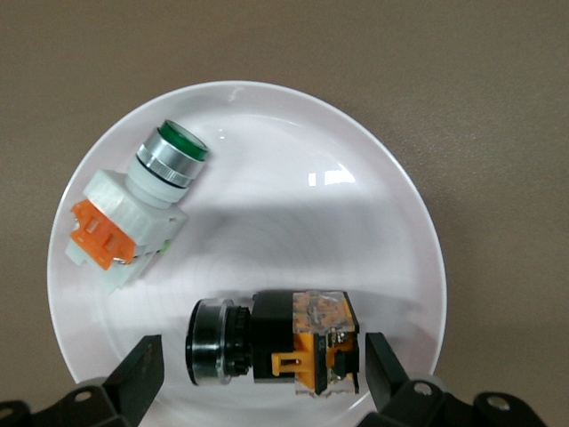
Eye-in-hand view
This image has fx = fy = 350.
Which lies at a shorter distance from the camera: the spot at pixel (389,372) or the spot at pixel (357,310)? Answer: The spot at pixel (389,372)
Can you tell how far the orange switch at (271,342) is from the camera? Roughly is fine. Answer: Around 13 centimeters
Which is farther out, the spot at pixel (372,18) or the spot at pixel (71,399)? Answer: The spot at pixel (372,18)
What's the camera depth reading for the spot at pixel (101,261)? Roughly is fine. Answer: Around 15 centimeters
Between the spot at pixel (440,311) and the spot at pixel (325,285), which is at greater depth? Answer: The spot at pixel (325,285)
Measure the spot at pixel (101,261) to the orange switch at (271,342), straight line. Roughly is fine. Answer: Around 8 centimeters
